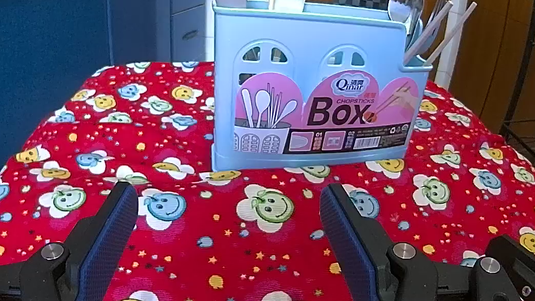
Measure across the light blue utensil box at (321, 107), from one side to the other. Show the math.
True size ≈ 13.8 cm
Edges: (321, 4), (321, 164)
Apparent size = 164 - 4 = 160 px
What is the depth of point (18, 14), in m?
0.473
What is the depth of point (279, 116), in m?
0.237
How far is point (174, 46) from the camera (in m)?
1.197
